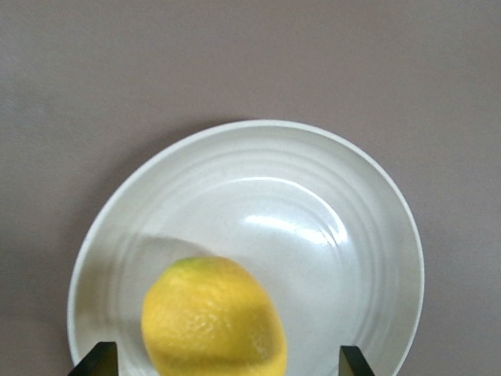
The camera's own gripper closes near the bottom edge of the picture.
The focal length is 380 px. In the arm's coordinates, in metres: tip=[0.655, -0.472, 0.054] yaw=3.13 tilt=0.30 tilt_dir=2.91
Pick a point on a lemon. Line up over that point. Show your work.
Lemon: pixel (212, 325)
Where the gripper would land: (229, 363)
Error right in the picture ≈ -0.007 m
Error up in the picture ≈ 0.019 m
Picture right, in the arm's axes = (cos(yaw), sin(yaw)) = (cos(3.13), sin(3.13)) = (-1.000, 0.012)
Picture up, in the arm's axes = (-sin(yaw), cos(yaw)) = (-0.012, -1.000)
Move = error right · picture right + error up · picture up = -0.007 · (-1.000, 0.012) + 0.019 · (-0.012, -1.000) = (0.007, -0.019) m
New position = tip + move = (0.655, -0.472) + (0.007, -0.019) = (0.662, -0.491) m
Distance to move = √(0.007² + (-0.019)²) = 0.02025 m
Already lined up (within 0.02 m)? 0.02025 ≥ 0.02, so no
